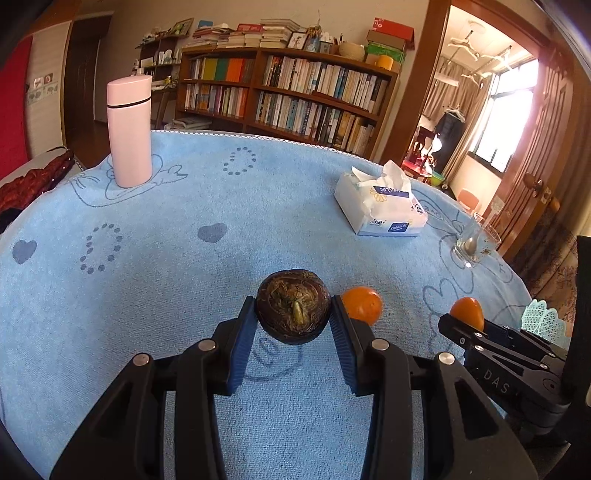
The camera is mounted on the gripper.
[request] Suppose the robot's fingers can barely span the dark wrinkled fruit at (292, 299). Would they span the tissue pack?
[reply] No.
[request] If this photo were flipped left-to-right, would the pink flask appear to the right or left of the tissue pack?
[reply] Right.
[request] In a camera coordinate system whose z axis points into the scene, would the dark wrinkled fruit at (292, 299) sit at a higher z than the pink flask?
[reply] No.
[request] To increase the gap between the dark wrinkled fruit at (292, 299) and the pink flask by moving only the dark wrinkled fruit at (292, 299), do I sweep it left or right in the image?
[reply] Right.
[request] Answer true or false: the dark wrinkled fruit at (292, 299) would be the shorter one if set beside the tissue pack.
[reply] True.
